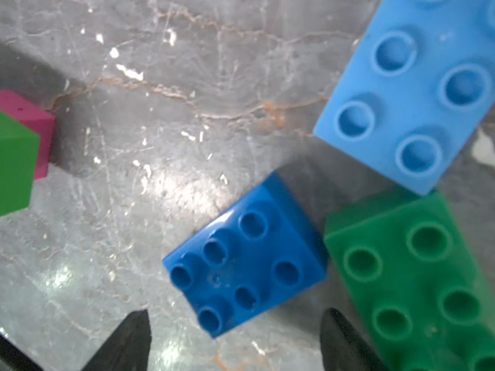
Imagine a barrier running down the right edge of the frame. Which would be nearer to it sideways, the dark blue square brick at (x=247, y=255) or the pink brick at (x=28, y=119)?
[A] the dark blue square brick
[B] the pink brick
A
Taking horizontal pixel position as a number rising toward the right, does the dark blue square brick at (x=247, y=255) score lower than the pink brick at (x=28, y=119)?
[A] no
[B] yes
A
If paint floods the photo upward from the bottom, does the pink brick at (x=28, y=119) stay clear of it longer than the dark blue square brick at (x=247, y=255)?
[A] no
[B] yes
B
